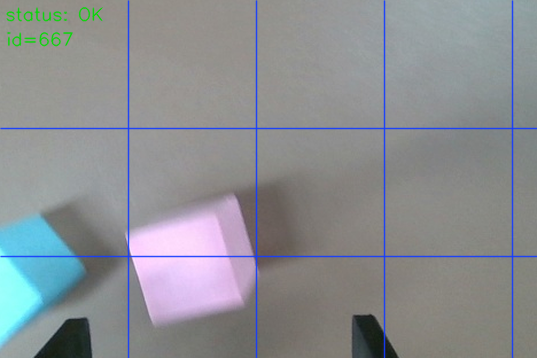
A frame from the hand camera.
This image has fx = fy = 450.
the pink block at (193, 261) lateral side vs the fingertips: Left
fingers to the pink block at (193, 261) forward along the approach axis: 106 mm
